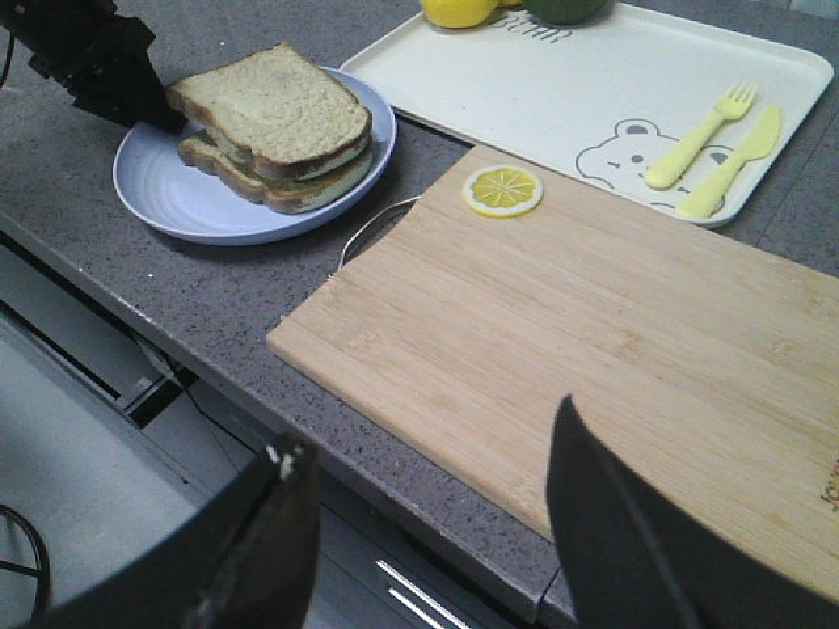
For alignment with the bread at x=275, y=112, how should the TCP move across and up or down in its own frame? left 4.4 in, then up 1.2 in
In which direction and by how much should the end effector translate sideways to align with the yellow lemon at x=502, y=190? right 2.3 in
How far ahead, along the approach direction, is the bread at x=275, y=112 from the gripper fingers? 16.3 in
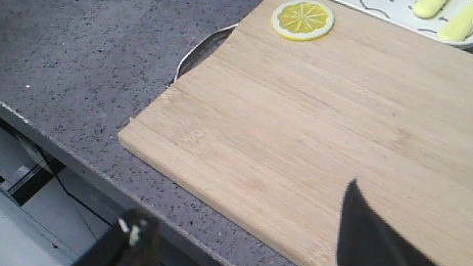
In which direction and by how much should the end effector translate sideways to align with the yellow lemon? right 2.1 in
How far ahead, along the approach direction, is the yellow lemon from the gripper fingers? 14.6 in
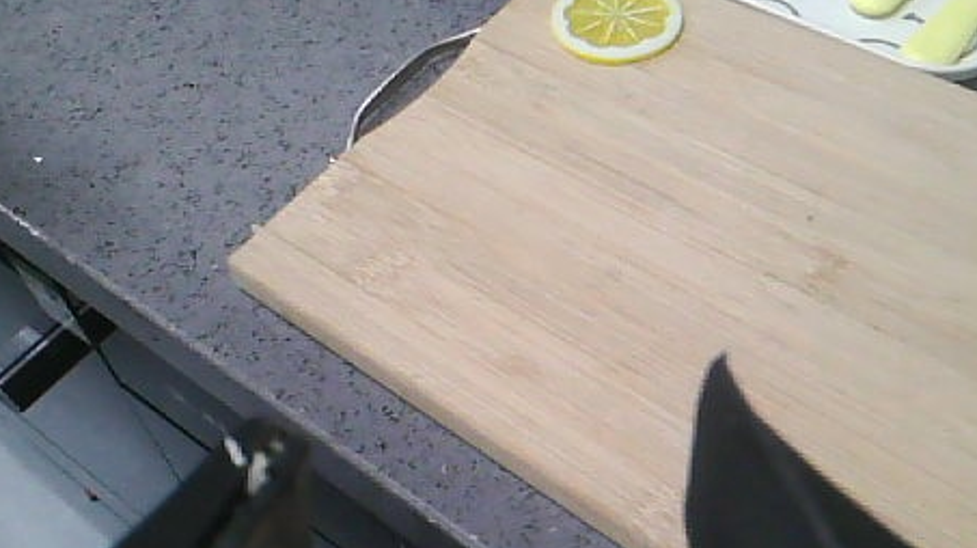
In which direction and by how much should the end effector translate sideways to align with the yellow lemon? right 2.2 in
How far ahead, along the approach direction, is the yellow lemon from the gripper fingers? 14.7 in
